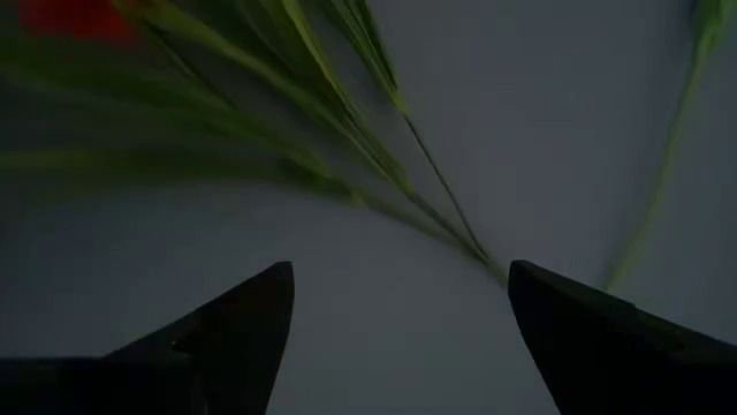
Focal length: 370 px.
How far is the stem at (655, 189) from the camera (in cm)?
26.7
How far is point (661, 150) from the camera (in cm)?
27.2
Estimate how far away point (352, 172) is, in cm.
19.5
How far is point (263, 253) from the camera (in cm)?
19.2
